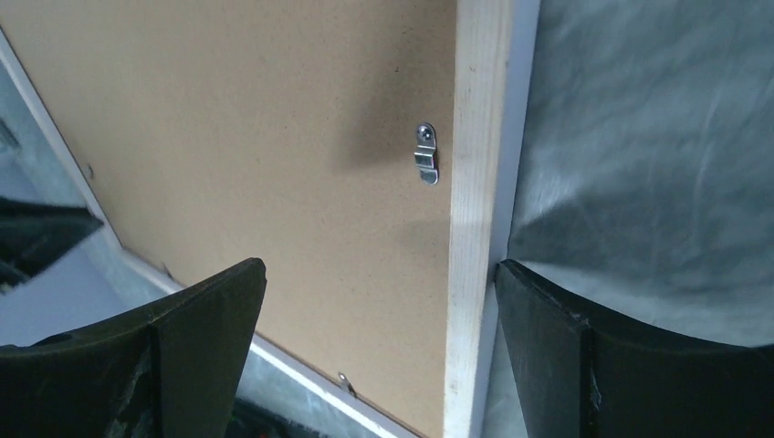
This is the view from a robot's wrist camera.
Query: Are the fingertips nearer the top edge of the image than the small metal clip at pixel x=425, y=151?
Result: no
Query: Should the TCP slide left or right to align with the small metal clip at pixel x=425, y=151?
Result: right
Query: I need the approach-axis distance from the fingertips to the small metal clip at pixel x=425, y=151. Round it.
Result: 0.03 m
